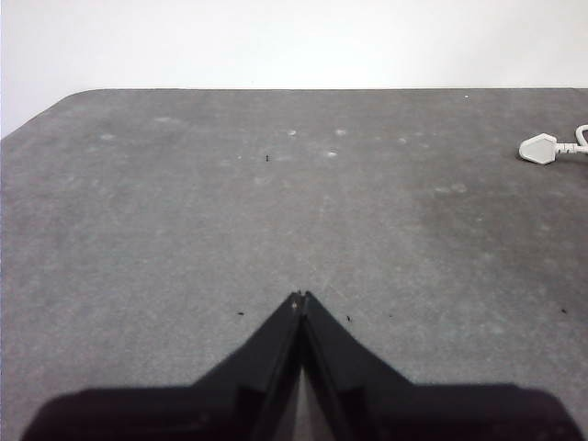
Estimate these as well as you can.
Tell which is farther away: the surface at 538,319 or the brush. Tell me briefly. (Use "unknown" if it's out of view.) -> unknown
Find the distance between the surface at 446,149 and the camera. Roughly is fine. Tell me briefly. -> About 50 centimetres.
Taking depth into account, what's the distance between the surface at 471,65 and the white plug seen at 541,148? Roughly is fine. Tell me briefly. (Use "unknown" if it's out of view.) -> It's about 29 centimetres.
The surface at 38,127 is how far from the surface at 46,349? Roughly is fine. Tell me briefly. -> They're about 41 centimetres apart.
